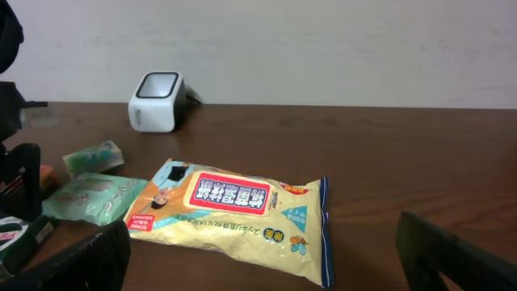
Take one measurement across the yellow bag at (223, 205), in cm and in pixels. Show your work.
Physical size ~ 20.1 cm
Endpoints: (147, 186), (327, 232)
Apparent size = sqrt((327 - 147)**2 + (232 - 186)**2) = 186 px
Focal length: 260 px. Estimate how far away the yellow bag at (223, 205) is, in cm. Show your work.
Distance from the camera = focal length * physical size / apparent size = 260 * 20.1 / 186 = 28.1 cm
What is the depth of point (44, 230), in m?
0.293
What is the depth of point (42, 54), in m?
0.598
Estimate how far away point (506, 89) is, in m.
0.544
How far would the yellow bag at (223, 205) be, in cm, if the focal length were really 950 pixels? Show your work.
Distance from the camera = focal length * physical size / apparent size = 950 * 20.1 / 186 = 102.7 cm
